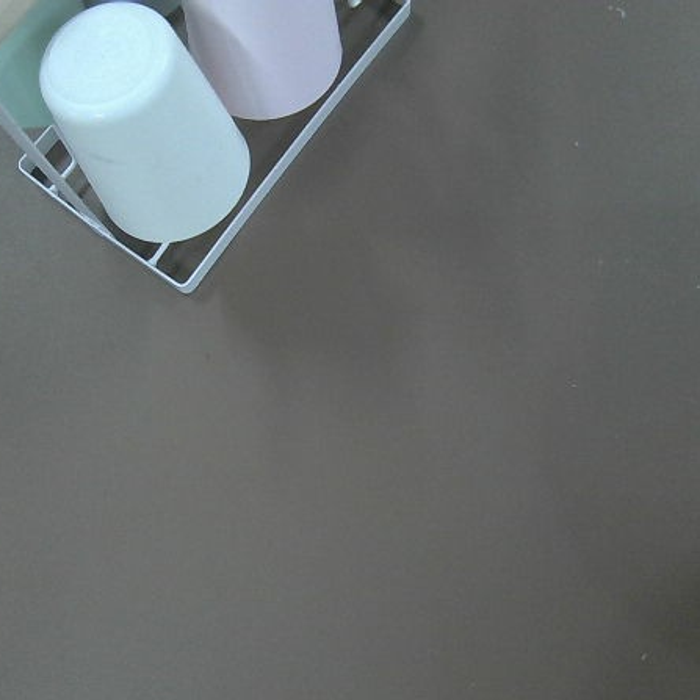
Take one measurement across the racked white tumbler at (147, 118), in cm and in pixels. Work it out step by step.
True size ≈ 6.2 cm
Opposite edges: (79, 162), (206, 82)
Apparent size = √((206 - 79)² + (162 - 82)²) = 150 px
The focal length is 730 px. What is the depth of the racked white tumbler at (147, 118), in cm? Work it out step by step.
Depth = focal length · true size / apparent size = 730 · 6.2 / 150 = 30.2 cm
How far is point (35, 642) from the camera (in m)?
0.40
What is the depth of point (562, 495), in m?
0.40
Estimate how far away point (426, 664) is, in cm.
38.5
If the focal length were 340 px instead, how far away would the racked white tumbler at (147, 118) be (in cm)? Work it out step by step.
Depth = focal length · true size / apparent size = 340 · 6.2 / 150 = 14.1 cm
